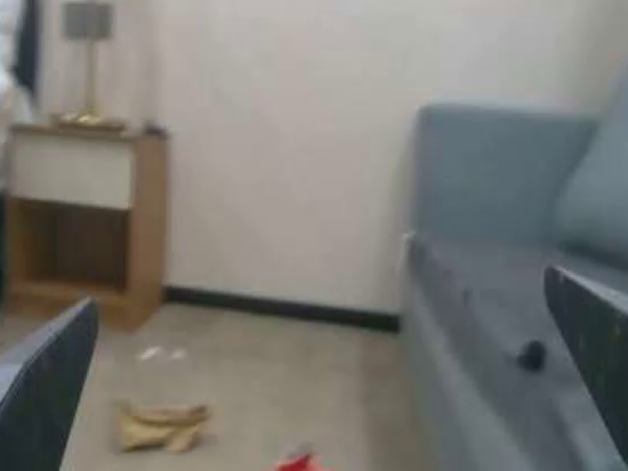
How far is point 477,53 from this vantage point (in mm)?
1842

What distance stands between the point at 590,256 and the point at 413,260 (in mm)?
438

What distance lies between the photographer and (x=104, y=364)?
4.620 ft

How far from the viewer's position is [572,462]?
1.462 feet

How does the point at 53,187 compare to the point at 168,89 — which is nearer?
the point at 53,187

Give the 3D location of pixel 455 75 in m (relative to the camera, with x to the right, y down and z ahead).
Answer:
(0.453, -0.388, 1.852)

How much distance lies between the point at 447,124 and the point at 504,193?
224mm

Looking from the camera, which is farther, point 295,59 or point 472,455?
point 295,59

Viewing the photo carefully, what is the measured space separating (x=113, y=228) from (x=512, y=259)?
131.3cm

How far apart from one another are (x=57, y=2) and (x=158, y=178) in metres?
0.608

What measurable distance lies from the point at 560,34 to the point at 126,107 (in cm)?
143.5

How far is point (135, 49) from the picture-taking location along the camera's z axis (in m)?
1.892

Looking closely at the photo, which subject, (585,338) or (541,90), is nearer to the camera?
(585,338)

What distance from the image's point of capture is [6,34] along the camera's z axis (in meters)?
1.748

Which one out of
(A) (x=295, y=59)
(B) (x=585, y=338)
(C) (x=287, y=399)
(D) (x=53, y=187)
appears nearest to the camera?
(B) (x=585, y=338)

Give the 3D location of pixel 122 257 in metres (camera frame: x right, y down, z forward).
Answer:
(-0.663, 0.057, 1.910)

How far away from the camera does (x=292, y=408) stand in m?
1.304

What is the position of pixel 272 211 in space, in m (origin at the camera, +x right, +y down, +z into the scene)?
(-0.145, -0.061, 1.920)

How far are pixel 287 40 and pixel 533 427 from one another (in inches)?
59.36

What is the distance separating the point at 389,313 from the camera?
193.4 centimetres

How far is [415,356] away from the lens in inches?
49.56

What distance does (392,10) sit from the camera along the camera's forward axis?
1844mm

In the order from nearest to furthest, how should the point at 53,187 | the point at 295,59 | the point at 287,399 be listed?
the point at 287,399 < the point at 53,187 < the point at 295,59
